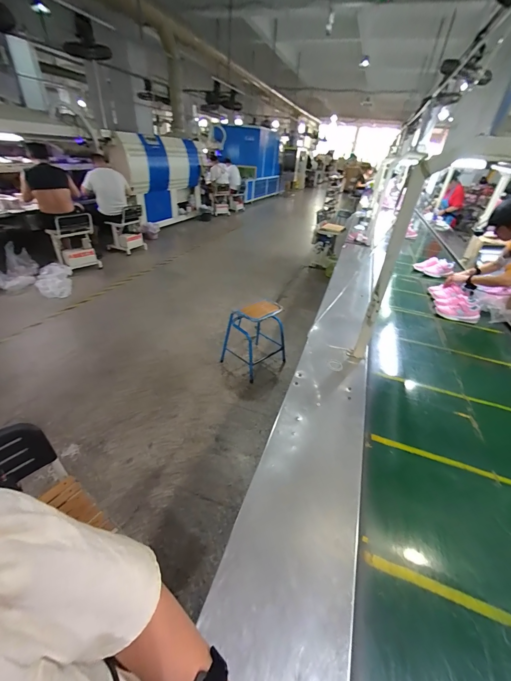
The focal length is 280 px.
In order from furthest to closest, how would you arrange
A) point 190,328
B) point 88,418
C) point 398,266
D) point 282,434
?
point 190,328 > point 398,266 > point 88,418 > point 282,434

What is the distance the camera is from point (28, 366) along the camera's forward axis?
6.134 ft

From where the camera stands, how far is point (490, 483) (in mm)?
776

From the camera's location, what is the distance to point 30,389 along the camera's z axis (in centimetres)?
169.9

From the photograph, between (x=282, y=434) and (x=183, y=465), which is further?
(x=183, y=465)

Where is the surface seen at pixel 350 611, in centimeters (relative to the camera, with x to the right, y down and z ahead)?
(17.7, 50.4, 52.6)

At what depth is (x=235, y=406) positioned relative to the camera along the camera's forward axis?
5.726 feet

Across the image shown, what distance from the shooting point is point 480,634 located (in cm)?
52.1

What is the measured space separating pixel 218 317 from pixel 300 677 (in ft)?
7.22

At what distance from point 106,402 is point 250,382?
0.89 meters

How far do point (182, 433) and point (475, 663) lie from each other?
52.73 inches

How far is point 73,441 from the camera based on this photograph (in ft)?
4.80

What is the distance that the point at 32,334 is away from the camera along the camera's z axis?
213.9 cm

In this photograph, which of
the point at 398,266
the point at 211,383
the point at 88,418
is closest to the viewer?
the point at 88,418

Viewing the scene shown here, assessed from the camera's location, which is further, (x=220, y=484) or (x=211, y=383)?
(x=211, y=383)

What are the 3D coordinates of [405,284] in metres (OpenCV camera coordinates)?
(1.022, -0.381, 1.930)

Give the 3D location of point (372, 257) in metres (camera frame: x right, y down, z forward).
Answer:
(1.009, -0.715, 2.443)

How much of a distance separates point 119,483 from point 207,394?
66.5 centimetres

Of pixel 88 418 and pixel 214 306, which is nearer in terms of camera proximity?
pixel 88 418

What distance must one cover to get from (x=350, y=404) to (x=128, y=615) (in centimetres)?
84.2

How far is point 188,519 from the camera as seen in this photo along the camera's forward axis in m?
1.24

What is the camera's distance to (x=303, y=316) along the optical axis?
8.940 ft

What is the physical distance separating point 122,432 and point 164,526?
550mm
